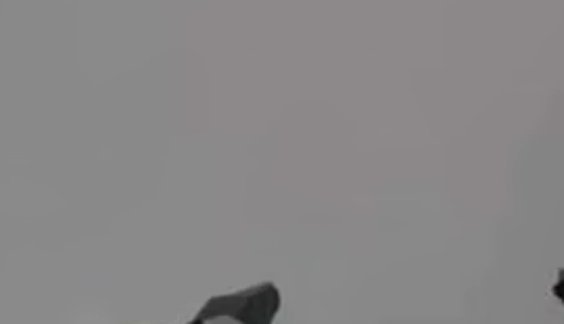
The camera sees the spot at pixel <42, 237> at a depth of 0.587 m.
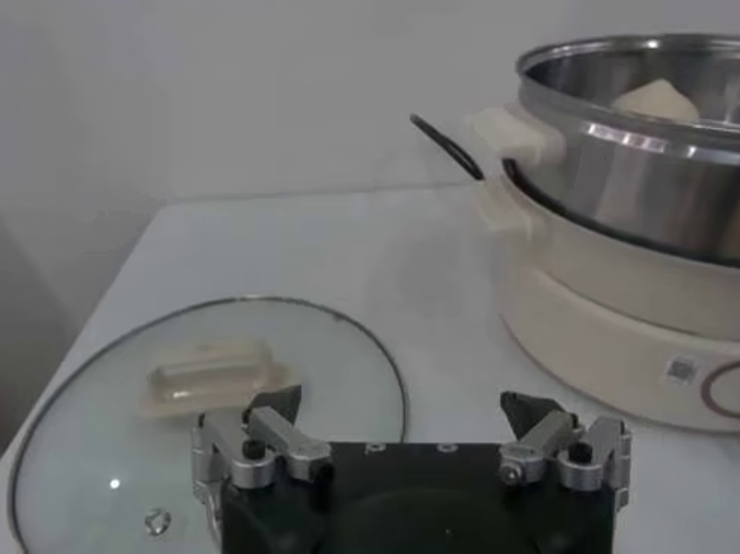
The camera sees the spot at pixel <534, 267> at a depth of 0.381 m.
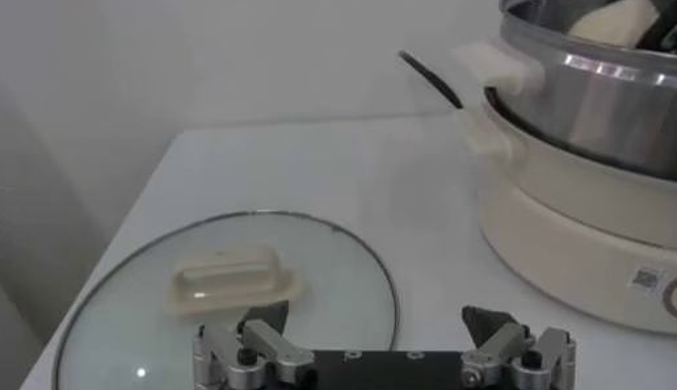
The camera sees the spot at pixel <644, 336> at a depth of 0.343 m.
